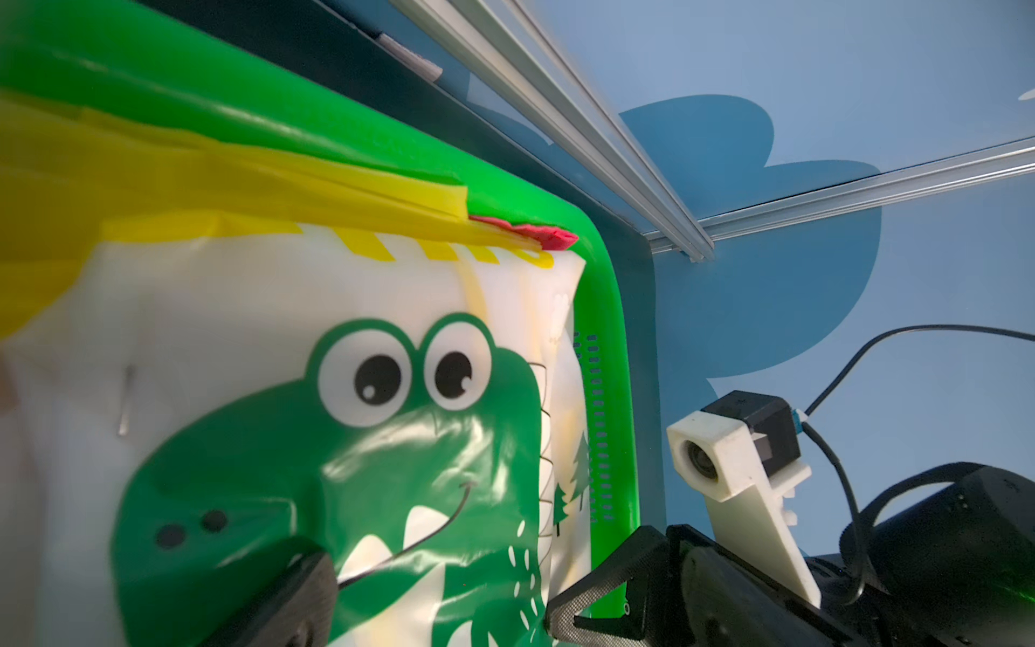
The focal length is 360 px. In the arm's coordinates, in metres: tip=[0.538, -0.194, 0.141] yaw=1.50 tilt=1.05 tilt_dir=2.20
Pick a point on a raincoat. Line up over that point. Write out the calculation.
Raincoat: pixel (392, 448)
Spot straight below the gripper: (430, 513)
Error right in the picture ≈ -0.017 m
Error up in the picture ≈ 0.021 m
Picture right, in the arm's axes = (cos(yaw), sin(yaw)) = (cos(1.50), sin(1.50)) = (0.071, 0.997)
Picture up, in the arm's axes = (-sin(yaw), cos(yaw)) = (-0.997, 0.071)
Move = error right × picture right + error up × picture up = -0.017 × (0.071, 0.997) + 0.021 × (-0.997, 0.071) = (-0.022, -0.015) m
Goal = tip + move = (0.538, -0.194) + (-0.022, -0.015) = (0.516, -0.209) m
Distance to move = √((-0.022)² + (-0.015)²) = 0.027 m
Lined up already (within 0.02 m)? 0.027 ≥ 0.02, so no
